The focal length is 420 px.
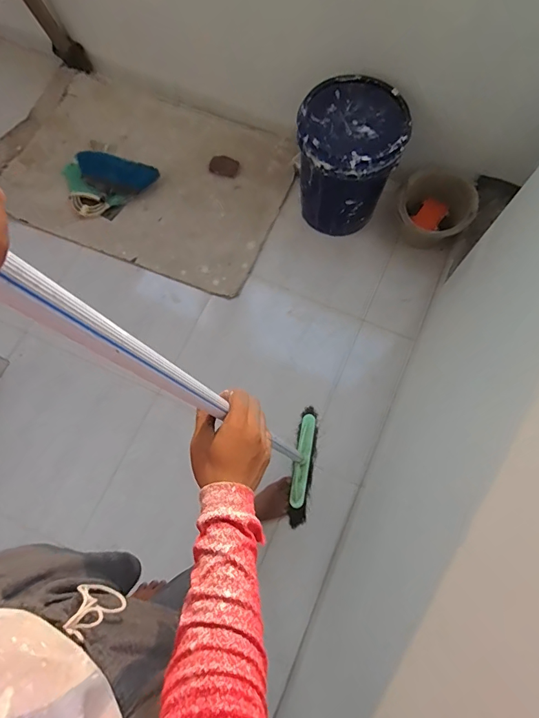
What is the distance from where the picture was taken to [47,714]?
0.313m

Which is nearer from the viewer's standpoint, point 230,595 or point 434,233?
point 230,595

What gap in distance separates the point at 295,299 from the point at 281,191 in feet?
1.377

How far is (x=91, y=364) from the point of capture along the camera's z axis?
134.2 centimetres

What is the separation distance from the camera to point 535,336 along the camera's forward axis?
2.921 feet

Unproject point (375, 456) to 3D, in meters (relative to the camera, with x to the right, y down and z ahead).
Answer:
(0.310, 0.287, 1.244)

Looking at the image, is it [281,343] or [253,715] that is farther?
[281,343]

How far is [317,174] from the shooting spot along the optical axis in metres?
1.228

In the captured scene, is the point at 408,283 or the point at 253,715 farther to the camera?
the point at 408,283

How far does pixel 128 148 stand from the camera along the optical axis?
158.8 centimetres

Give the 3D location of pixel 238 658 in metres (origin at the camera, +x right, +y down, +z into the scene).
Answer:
(-0.025, 0.241, 0.342)

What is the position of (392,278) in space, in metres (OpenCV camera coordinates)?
(0.416, -0.272, 1.435)

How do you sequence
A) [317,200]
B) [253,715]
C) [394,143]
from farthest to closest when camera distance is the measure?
[317,200], [394,143], [253,715]

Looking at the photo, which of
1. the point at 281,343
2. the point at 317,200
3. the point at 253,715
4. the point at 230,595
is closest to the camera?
the point at 253,715

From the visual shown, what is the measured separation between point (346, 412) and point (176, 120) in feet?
4.233

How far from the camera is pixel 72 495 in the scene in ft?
3.962

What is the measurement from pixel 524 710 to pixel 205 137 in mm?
1736

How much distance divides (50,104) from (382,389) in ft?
5.240

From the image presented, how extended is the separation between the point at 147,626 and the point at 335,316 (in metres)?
1.083

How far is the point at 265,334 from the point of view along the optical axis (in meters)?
1.432

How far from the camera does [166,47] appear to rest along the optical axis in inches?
66.23

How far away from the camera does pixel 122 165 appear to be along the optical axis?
1509 mm

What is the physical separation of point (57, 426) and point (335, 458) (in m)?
0.857
